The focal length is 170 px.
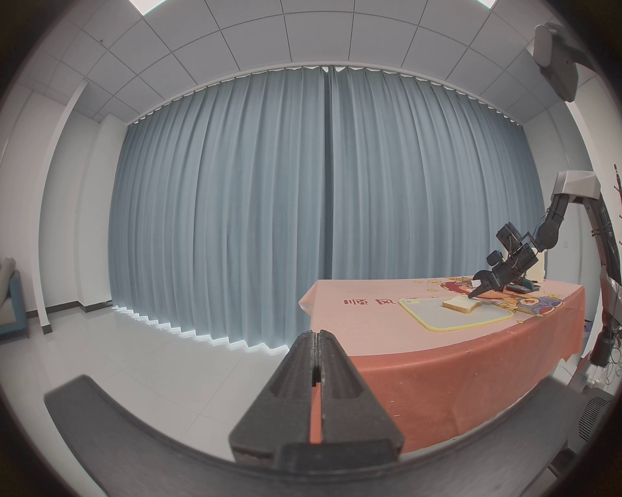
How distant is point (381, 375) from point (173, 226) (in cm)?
185.9

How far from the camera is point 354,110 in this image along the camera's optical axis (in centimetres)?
121.0

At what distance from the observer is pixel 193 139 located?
1341mm

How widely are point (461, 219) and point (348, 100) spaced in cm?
150.6

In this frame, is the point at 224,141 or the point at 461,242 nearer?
the point at 461,242

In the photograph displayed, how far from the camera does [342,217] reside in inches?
48.40

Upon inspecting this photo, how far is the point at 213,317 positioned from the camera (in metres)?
1.356

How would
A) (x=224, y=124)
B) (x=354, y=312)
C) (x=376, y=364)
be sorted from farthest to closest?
1. (x=224, y=124)
2. (x=354, y=312)
3. (x=376, y=364)

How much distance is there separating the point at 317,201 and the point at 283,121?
83.4cm

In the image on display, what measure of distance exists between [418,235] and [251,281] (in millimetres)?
1399

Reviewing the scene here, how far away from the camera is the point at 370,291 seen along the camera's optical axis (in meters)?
0.556

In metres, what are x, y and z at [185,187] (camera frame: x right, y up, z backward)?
(-1.218, 0.583, -1.341)

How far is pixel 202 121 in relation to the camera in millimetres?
1333

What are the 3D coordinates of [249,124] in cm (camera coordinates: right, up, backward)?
(-57.0, 115.7, -129.8)

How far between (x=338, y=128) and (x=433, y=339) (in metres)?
1.532

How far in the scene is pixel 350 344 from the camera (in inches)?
9.38

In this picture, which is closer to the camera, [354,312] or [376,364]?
[376,364]

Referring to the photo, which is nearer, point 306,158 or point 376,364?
point 376,364

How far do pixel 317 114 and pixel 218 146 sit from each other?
95.5 cm

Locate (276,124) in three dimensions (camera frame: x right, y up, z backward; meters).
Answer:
(-0.302, 1.084, -1.252)

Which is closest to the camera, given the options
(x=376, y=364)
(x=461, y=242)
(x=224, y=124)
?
(x=376, y=364)

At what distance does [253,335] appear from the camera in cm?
135.8

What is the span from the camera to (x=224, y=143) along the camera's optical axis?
132.2 centimetres
